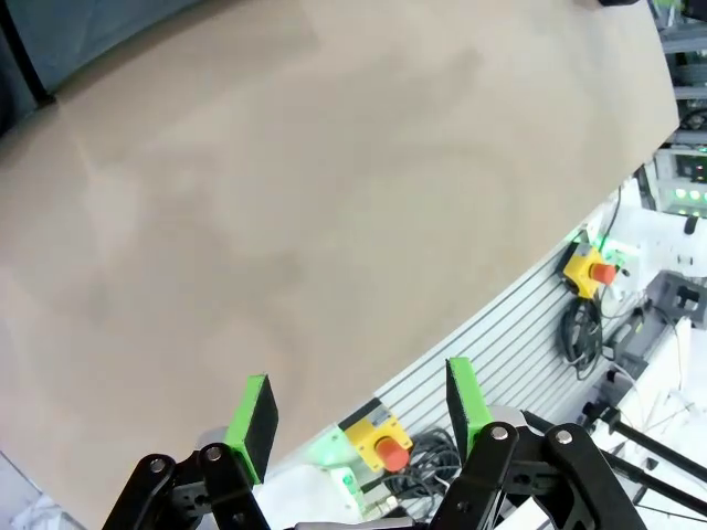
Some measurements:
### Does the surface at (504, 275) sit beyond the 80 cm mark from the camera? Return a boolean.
False

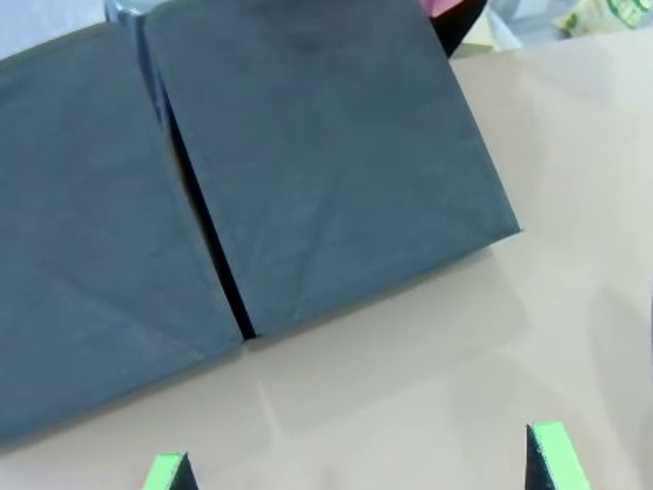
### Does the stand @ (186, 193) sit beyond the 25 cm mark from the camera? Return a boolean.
True

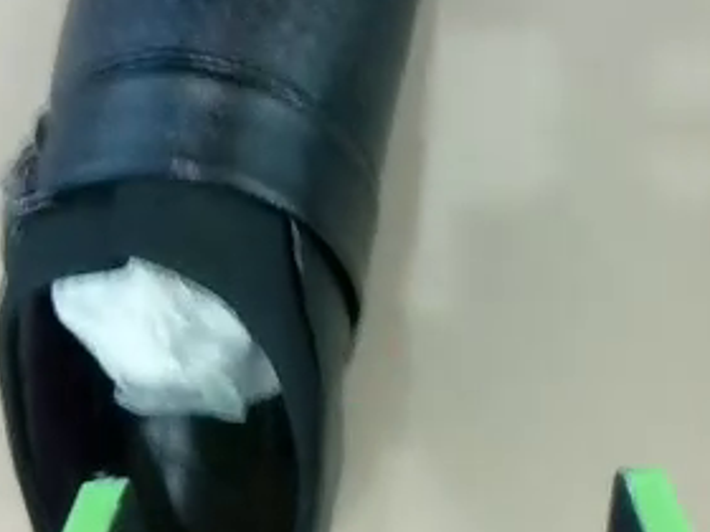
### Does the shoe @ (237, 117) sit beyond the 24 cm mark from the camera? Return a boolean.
False

